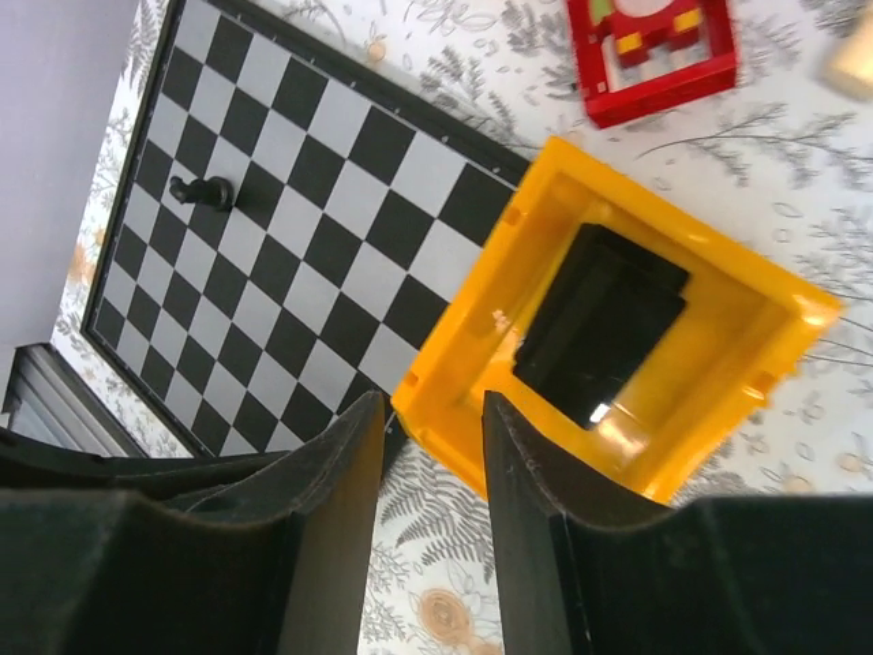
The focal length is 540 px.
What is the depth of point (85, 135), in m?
0.482
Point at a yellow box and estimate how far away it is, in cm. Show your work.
Pixel: (771, 317)
Edges: (466, 280), (724, 437)
Apparent span = sqrt((724 - 466)^2 + (437 - 280)^2) = 302 px
Actual span: about 11.6 cm
Depth = focal length * actual span / apparent span = 540 * 11.6 / 302 = 20.7 cm
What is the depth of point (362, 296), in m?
0.328
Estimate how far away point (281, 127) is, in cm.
34.1
